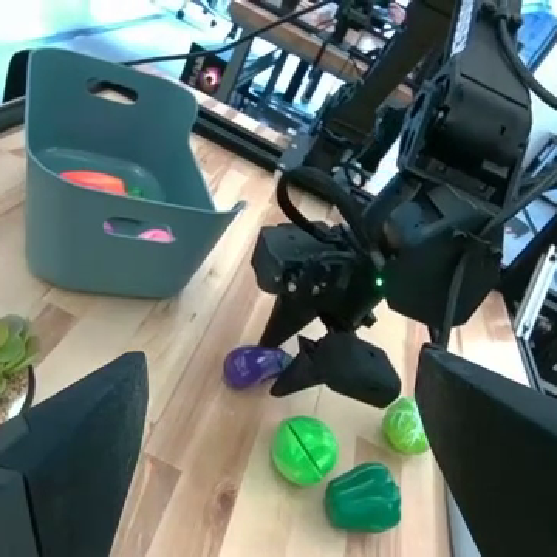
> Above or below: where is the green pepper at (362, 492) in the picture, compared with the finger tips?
Below
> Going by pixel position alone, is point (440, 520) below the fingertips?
Yes
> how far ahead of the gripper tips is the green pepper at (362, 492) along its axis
19.5 cm
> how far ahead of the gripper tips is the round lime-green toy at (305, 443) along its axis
21.1 cm
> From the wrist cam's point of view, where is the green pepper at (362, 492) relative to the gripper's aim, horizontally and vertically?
Right by 8.4 cm / down by 21.3 cm
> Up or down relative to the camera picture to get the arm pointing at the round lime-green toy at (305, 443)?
Down
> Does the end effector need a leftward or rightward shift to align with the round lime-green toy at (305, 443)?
Right
